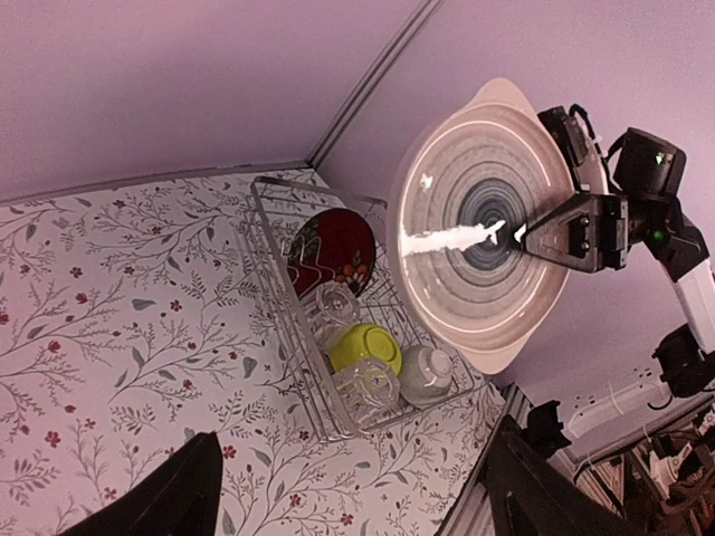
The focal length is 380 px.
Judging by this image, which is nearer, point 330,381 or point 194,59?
point 330,381

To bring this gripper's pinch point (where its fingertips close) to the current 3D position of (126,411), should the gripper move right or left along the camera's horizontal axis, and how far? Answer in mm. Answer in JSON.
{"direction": "left", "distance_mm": 244}

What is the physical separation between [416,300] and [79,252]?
0.435 meters

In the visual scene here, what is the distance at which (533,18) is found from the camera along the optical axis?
0.588 m

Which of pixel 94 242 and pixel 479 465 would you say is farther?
pixel 479 465

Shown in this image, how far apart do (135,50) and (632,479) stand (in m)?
1.747

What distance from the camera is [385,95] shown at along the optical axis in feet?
2.651

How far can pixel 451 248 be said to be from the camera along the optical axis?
10.39 inches

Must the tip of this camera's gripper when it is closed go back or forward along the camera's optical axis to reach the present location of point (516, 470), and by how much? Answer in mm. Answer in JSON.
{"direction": "back", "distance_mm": 18}

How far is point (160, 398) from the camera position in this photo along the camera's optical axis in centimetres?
37.3

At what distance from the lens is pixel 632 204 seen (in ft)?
1.014

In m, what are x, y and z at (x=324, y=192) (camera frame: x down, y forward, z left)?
(-0.147, 0.788, 0.061)

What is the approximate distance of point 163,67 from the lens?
1.440 ft

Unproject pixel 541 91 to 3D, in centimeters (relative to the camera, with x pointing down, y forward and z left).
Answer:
(-33.1, 62.4, -36.2)

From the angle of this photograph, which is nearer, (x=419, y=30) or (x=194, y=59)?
(x=194, y=59)

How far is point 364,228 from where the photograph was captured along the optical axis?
1.806 ft

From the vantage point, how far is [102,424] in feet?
1.024

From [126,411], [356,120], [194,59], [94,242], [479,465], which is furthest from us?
[356,120]

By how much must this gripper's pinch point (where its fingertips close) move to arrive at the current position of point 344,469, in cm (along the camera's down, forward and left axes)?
(21.8, 35.3, 1.2)

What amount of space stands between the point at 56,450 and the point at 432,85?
87.3 centimetres

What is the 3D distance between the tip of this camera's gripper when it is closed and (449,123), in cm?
21.1

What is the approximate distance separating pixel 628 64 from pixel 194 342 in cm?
85.5

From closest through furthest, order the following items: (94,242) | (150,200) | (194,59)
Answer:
(94,242)
(194,59)
(150,200)

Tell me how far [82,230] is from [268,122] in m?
0.418

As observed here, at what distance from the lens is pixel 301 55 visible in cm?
60.9

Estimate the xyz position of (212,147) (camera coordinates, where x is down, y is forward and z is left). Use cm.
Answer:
(-21.4, 65.6, 26.2)

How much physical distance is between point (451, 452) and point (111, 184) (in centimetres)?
70.1
